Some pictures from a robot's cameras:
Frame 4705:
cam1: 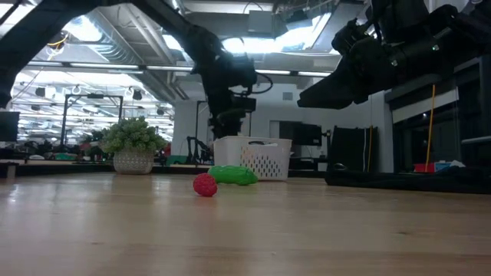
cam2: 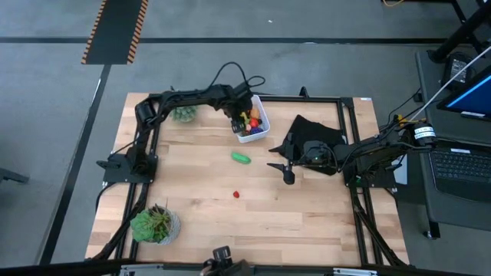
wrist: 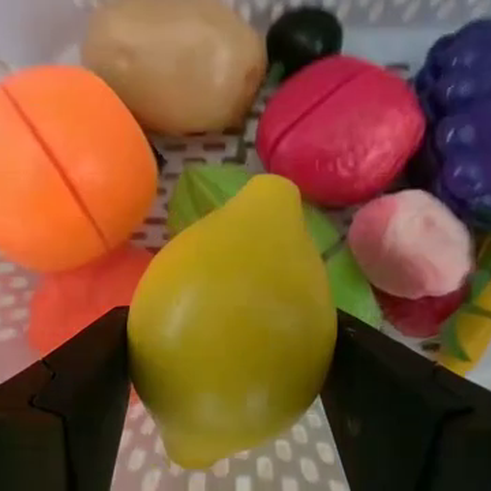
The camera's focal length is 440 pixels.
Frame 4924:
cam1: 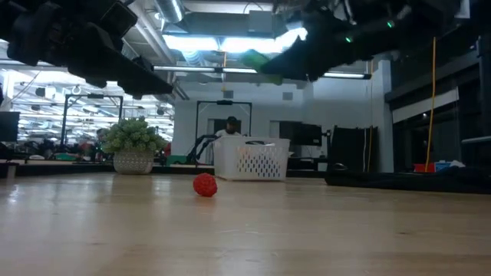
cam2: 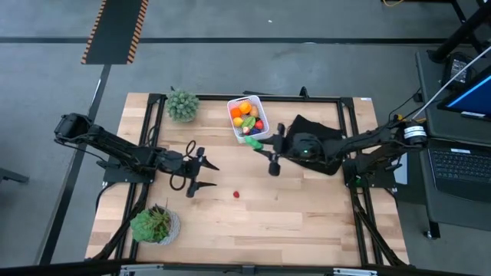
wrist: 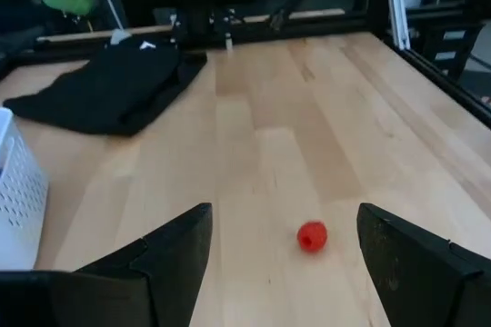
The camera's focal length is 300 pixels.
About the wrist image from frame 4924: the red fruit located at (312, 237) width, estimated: 24 millimeters
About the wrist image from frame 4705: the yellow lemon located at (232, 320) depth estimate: 75 millimeters
